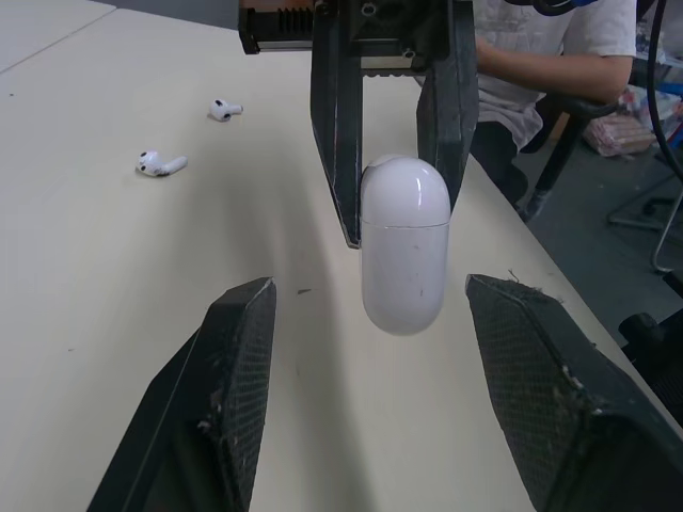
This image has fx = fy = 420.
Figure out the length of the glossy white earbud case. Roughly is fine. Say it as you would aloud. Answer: forty-four millimetres
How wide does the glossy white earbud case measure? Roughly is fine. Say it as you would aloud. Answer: twenty millimetres
